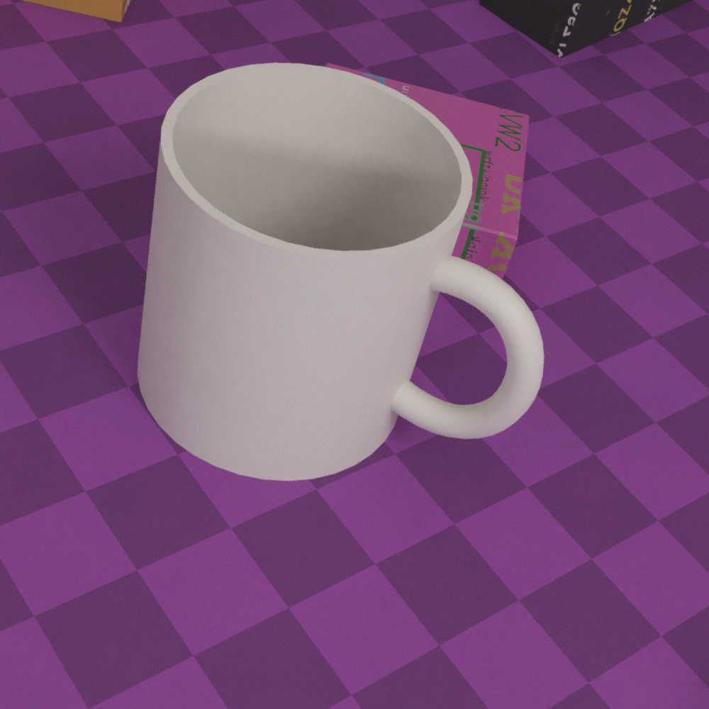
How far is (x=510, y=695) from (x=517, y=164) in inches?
7.98

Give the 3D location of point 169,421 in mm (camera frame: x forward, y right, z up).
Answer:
(358, -54, -20)

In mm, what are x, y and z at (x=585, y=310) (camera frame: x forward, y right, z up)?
(439, 83, 16)

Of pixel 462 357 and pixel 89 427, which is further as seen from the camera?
pixel 462 357

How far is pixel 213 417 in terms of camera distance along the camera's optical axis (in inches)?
13.53

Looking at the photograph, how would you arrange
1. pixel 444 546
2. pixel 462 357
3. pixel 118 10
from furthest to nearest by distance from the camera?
pixel 118 10
pixel 462 357
pixel 444 546

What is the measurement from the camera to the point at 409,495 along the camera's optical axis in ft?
1.192

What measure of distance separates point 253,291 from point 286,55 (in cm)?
23.6

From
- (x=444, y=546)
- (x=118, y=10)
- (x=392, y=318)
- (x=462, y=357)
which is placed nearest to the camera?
(x=392, y=318)

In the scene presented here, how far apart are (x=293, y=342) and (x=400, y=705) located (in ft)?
0.319

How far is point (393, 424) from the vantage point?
1.236 ft

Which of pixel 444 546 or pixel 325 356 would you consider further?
pixel 444 546

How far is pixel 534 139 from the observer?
50.9 cm

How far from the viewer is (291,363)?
32.2 cm

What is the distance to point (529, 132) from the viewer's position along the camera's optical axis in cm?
51.2

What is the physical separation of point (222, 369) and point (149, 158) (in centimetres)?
14.8

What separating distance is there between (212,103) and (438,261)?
81 millimetres

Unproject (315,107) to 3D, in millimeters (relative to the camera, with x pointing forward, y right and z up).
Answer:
(361, -11, 73)

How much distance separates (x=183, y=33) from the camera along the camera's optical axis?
0.512 metres

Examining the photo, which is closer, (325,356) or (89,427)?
(325,356)

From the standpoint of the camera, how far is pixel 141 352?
14.39 inches

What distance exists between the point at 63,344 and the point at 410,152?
12.2cm

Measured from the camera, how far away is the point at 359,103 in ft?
1.173
